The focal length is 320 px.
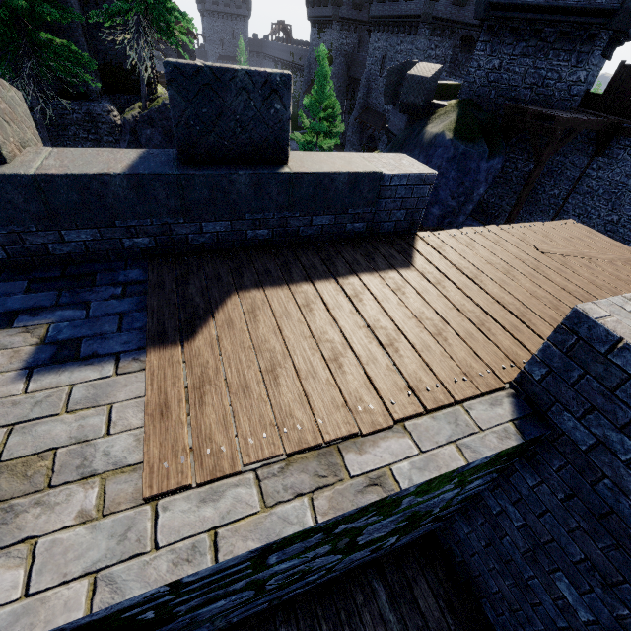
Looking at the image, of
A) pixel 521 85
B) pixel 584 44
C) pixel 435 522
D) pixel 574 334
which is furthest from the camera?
pixel 521 85

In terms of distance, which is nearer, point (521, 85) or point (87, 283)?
point (87, 283)

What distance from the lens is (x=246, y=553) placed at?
1900mm

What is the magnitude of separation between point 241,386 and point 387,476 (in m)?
1.36

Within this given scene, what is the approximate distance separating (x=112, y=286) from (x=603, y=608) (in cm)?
549

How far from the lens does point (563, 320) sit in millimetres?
2516

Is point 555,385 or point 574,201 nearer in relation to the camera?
point 555,385

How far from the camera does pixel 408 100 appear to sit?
1708 centimetres

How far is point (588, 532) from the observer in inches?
102

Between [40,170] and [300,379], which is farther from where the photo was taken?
[40,170]

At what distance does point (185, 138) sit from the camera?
3617 mm

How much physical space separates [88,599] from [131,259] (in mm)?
3406

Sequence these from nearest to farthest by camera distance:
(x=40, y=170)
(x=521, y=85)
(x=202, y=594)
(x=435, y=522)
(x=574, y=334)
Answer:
(x=202, y=594) → (x=574, y=334) → (x=40, y=170) → (x=435, y=522) → (x=521, y=85)

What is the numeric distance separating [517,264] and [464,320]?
2.02 metres

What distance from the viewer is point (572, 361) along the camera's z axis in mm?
2500

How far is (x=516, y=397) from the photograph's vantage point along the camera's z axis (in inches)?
117

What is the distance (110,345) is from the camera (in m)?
2.95

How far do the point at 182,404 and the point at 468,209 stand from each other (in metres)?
16.1

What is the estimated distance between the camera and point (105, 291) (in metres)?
3.51

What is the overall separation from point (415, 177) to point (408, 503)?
4233mm

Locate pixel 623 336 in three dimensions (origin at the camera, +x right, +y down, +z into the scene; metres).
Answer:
(2.13, 0.15, 2.18)

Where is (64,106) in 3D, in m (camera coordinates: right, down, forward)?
(-14.35, -11.93, 18.05)

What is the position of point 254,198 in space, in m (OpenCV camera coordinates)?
(-0.78, -1.50, 4.06)
